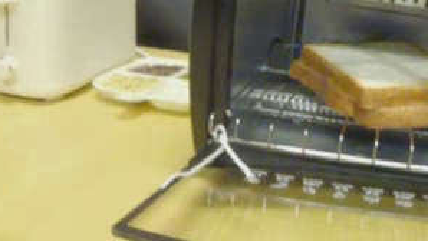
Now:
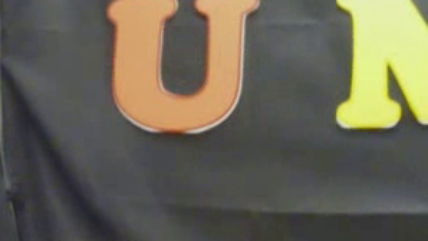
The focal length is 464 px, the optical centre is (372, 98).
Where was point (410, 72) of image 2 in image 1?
out of view
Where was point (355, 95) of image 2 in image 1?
out of view
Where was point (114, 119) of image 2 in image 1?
out of view
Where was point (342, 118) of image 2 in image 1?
out of view
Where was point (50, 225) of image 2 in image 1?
out of view
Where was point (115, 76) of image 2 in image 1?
out of view
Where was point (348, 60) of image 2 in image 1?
out of view
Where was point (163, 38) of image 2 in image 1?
out of view
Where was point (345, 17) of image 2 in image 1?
out of view
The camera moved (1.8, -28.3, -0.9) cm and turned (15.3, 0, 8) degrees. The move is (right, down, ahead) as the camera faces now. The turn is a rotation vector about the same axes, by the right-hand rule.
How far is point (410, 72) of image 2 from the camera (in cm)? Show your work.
In image 1: out of view, so can't triangulate
Depth by eye ≈ 85.8 cm
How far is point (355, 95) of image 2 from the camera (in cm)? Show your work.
In image 1: out of view, so can't triangulate
Depth by eye ≈ 85.3 cm
